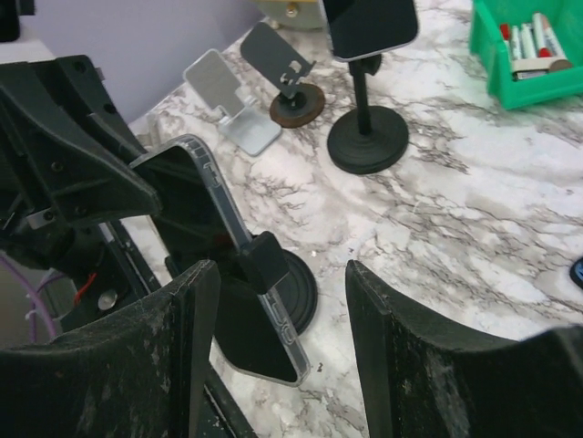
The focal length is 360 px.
does the black stand @ (369,137) fall within 30 inches of gripper tips
Yes
State the lateral offset of the cased phone @ (256,337) with respect to the gripper tips. [inches]
0.7 inches to the left
